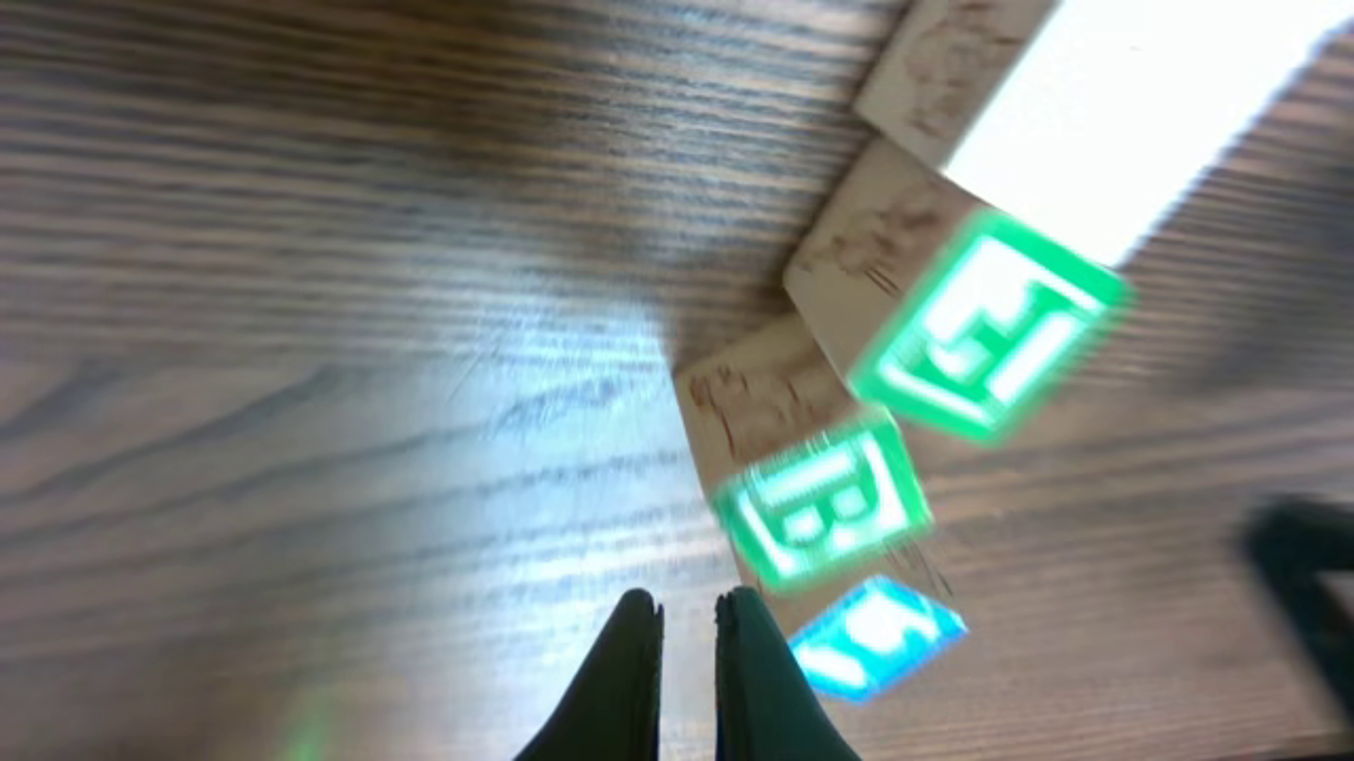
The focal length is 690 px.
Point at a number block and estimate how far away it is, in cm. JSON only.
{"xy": [807, 472], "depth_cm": 10.1}
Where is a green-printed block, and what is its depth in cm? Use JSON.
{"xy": [1012, 303], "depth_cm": 8.8}
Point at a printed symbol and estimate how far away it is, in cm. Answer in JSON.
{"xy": [885, 626], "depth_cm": 13.0}
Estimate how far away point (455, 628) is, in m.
0.16
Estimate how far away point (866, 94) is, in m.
0.10
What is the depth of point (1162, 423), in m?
0.16
